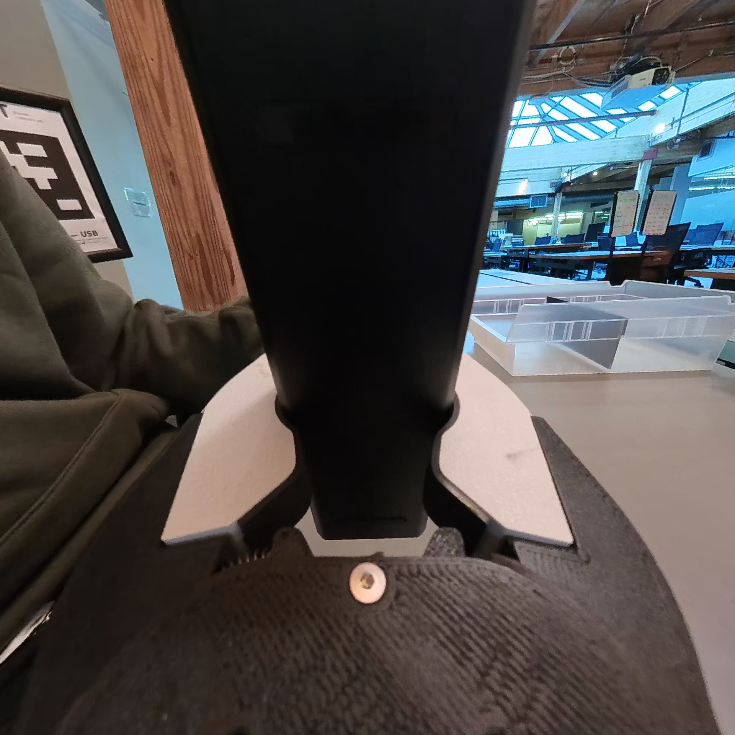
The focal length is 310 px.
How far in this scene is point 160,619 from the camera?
0.151ft

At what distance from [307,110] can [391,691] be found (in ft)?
0.27

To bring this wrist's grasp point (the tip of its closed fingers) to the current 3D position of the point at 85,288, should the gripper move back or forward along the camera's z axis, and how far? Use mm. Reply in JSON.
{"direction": "forward", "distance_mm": 134}

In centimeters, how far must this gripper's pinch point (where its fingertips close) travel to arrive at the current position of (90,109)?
388.8

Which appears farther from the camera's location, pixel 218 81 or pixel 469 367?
pixel 469 367

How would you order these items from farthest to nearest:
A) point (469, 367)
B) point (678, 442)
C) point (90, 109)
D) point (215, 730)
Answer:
point (90, 109) → point (678, 442) → point (469, 367) → point (215, 730)

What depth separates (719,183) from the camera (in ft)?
15.44

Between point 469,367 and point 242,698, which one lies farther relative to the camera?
point 469,367

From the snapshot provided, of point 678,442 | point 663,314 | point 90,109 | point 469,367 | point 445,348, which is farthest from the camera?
point 90,109

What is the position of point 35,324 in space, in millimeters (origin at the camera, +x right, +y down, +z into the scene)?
(-242, -32, 224)

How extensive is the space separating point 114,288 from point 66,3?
3859 millimetres

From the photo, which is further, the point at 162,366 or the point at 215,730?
the point at 162,366

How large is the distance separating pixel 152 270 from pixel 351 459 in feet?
12.94

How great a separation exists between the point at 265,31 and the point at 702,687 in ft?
0.36

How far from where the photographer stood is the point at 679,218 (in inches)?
194.98

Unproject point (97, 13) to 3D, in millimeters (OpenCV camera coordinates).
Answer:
(-2254, -2951, 2574)

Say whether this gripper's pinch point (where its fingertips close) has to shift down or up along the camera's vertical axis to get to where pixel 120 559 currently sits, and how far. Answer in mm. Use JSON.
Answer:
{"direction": "down", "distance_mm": 43}

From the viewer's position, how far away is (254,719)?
38 millimetres

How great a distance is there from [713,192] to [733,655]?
7474mm

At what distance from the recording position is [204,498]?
67 millimetres

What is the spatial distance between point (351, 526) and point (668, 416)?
1.222 feet

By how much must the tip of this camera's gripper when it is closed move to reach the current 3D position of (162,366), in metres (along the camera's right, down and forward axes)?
(-0.217, 0.007, 0.181)

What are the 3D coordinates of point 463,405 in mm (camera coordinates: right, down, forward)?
(29, 11, 93)

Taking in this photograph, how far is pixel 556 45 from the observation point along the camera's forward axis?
3.58 m

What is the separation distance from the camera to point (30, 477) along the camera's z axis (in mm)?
185

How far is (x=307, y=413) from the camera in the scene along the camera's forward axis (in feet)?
0.28

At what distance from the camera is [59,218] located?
2.088 ft
